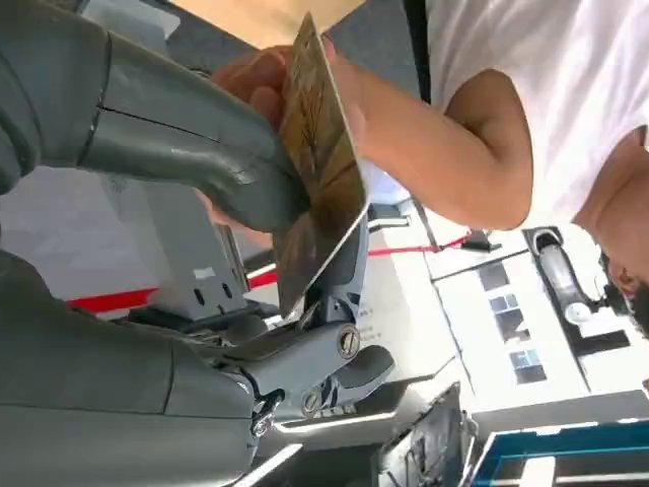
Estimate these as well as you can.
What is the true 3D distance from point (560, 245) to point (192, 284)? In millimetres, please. 1362 millimetres
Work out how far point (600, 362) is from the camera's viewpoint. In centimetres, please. 521.1 centimetres
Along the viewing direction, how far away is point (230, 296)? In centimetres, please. 126.4 centimetres
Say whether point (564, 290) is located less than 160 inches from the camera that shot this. yes
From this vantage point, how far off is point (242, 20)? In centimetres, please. 46.3 centimetres
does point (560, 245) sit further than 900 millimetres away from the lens yes
